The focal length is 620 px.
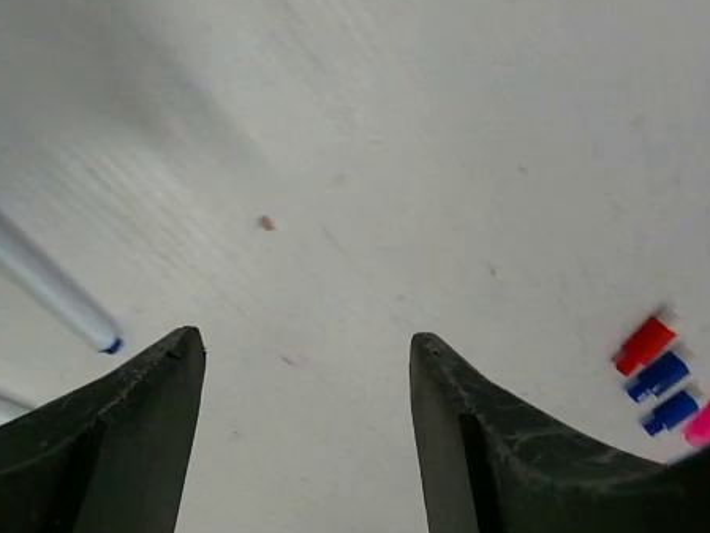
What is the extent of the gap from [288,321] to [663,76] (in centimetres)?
17.2

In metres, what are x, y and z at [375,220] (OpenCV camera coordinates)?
(0.007, -0.017, 0.230)

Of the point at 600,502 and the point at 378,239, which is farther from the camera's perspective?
the point at 378,239

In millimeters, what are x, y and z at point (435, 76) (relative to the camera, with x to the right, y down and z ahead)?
(26, -62, 206)

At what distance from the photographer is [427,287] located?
0.850 feet

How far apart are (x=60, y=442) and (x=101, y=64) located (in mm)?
121

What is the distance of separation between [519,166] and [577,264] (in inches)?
2.75

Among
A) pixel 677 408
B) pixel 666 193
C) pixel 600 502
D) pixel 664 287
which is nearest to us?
pixel 600 502

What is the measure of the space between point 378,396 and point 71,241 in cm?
15.4

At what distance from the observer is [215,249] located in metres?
0.212

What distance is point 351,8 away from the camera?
0.183m

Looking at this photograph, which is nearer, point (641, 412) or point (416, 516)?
point (416, 516)

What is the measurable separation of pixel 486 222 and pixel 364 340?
7.0 cm

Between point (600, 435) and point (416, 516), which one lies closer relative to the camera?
point (416, 516)

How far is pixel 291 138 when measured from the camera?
0.199 metres

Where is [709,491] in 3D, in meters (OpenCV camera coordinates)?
(0.022, 0.014, 0.039)

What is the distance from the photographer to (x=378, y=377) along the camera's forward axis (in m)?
0.280

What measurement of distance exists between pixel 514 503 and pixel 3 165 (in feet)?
0.543

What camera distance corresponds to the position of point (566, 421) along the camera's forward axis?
0.362 meters

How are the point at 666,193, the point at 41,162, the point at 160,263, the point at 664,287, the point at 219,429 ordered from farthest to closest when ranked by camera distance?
the point at 664,287, the point at 666,193, the point at 219,429, the point at 160,263, the point at 41,162

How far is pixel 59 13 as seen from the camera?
0.510 ft

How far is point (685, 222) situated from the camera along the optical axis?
29.8cm

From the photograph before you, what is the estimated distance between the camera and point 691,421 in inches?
16.56
